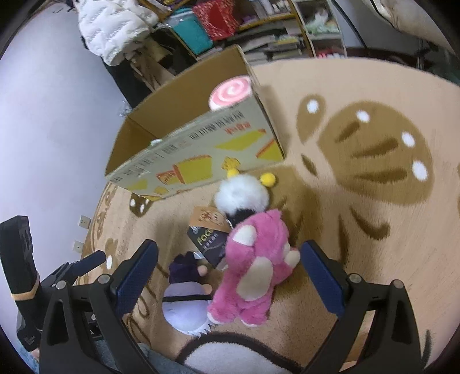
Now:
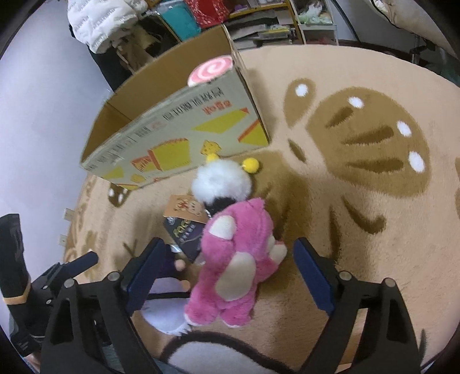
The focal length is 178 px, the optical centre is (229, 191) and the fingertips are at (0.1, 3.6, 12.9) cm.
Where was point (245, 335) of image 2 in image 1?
[261, 334]
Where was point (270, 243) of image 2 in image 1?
[285, 250]
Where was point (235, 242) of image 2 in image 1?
[256, 248]
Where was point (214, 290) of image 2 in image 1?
[236, 290]
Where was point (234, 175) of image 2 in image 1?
[253, 189]
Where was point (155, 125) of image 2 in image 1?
[182, 144]
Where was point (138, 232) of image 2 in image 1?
[160, 240]
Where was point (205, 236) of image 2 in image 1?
[229, 243]
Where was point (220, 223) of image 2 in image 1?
[243, 231]
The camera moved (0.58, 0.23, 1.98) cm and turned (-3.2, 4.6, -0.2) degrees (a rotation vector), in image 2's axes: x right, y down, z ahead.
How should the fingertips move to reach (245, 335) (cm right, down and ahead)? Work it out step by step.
Match in image 1: (261, 334)
Lens distortion: too large to triangulate
Depth by eye ≈ 13.3 cm
Right of the camera ≈ 1.6 cm
Down from the camera ≈ 14.3 cm
From the fingertips = (right, down, depth) - fingertips = (1.6, 14.3, 13.3) - (0.1, 3.6, 12.9) = (1.5, 10.7, 0.4) cm
Between the fingers? no
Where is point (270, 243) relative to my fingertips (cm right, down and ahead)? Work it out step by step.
Match in image 1: (285, 250)
Lens distortion: small
With the camera's turn undone = (285, 250) rotated by (3.2, -4.6, 0.2) degrees = (269, 238)
Parallax in y = 238 - 243 = -5 px, too small to triangulate
Depth by eye ≈ 13.6 cm
Right of the camera ≈ 3.3 cm
Down from the camera ≈ 4.2 cm
From the fingertips = (right, down, depth) - fingertips = (3.3, 4.2, 13.6) - (0.1, 3.6, 12.9) = (3.2, 0.6, 0.7) cm
Between the fingers? maybe
